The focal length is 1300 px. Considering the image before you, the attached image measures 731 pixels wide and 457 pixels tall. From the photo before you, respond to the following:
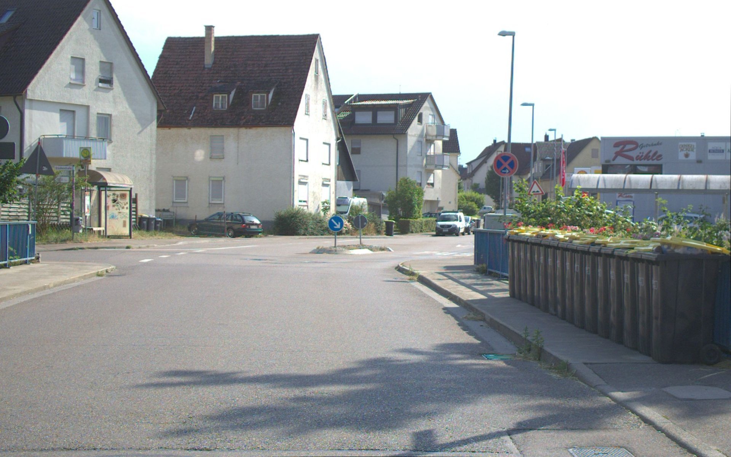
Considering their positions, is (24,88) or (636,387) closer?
(636,387)

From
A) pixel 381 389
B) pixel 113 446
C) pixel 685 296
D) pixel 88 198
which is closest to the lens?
pixel 113 446

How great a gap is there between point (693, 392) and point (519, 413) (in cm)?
191

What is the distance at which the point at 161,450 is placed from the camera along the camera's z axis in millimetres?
8386

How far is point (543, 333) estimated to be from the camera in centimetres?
1532

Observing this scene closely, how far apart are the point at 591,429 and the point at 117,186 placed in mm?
46666

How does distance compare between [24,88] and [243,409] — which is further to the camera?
[24,88]

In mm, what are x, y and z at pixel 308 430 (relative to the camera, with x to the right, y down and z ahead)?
(-375, 1419, 9027)

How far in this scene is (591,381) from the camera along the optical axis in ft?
38.0

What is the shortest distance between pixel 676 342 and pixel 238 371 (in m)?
4.01

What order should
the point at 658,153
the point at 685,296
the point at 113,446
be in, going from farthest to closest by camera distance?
the point at 658,153 → the point at 685,296 → the point at 113,446

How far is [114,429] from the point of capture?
29.8 ft

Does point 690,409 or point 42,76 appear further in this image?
point 42,76

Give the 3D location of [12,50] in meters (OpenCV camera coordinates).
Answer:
(-17.08, -8.38, 63.62)

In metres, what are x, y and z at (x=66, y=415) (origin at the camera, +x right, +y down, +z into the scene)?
(-2.17, 1.39, 9.56)

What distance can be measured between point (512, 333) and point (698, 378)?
4.81 meters

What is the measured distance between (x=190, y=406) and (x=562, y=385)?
3534 mm

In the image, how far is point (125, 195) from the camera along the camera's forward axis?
54.4m

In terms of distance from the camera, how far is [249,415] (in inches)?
380

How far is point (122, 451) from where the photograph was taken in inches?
327

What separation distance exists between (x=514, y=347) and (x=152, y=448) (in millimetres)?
7472

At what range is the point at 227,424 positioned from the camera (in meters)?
9.30

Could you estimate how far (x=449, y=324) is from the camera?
17.4 m
